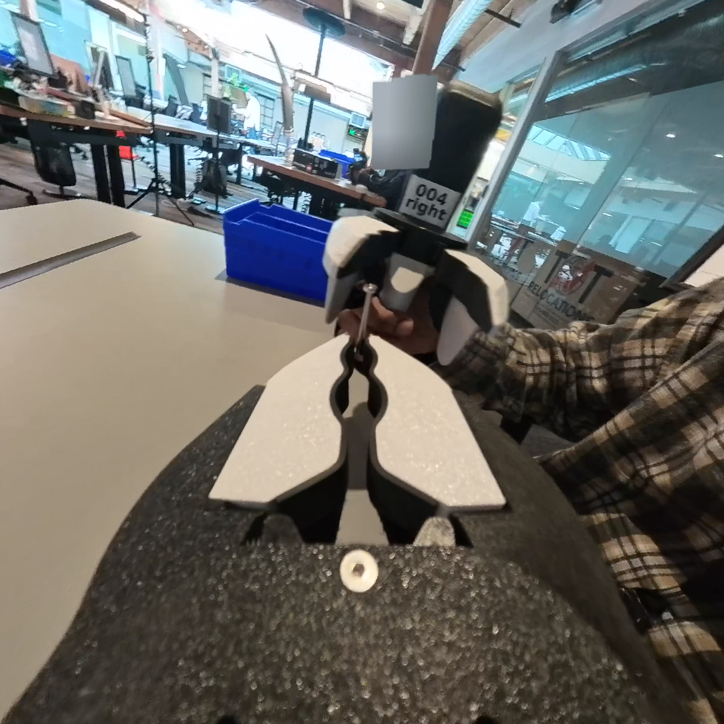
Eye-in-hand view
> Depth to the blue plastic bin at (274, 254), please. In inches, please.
I'd estimate 19.8 inches.
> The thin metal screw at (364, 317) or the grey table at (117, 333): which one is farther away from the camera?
The more distant is the grey table.
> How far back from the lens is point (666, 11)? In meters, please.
It's about 2.071 meters away.
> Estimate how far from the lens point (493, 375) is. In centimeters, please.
Looks like 35.9 centimeters.
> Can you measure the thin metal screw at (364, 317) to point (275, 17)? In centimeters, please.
753.0 centimeters or so.
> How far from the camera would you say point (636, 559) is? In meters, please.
Close to 0.274 meters.
